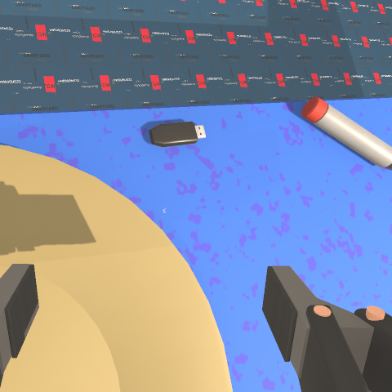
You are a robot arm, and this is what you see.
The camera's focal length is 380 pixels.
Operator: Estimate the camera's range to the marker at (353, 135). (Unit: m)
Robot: about 0.274 m
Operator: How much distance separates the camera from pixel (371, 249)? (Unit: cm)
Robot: about 27.5 cm
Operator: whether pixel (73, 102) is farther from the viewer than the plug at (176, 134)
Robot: yes
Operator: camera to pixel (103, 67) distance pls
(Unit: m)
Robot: about 1.100 m
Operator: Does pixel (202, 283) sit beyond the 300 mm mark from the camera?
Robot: no
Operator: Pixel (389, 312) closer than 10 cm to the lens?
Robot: no
